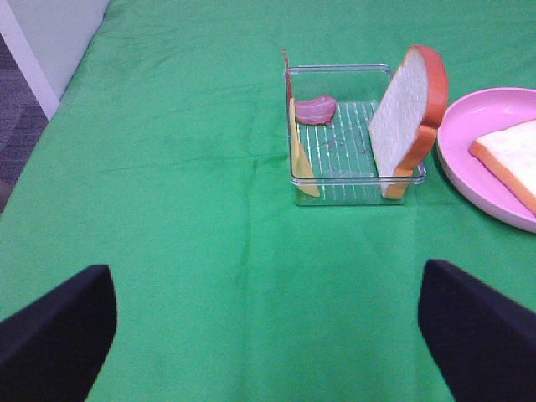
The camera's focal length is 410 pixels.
How far are the fingers' ends from the bread slice at (408, 116) (cm)?
32.3 centimetres.

